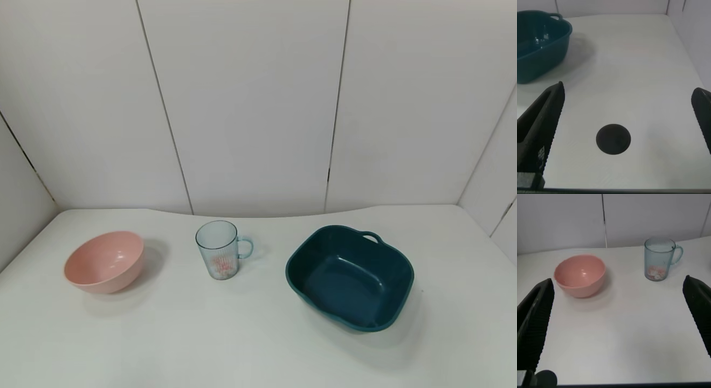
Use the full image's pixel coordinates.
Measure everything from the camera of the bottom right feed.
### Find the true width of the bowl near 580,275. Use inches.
approximately 5.8 in

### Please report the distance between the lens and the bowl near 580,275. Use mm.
approximately 562 mm

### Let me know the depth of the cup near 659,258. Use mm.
approximately 469 mm

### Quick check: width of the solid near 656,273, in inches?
approximately 2.2 in

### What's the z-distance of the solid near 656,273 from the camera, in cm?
approximately 51.0 cm

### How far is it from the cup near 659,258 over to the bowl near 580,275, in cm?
approximately 24.6 cm

